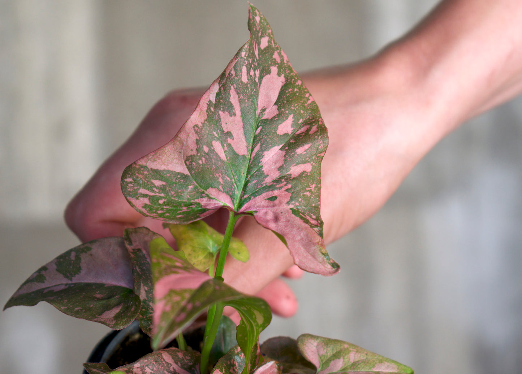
| estimated depth of the black plastic pot | 22.8 cm |
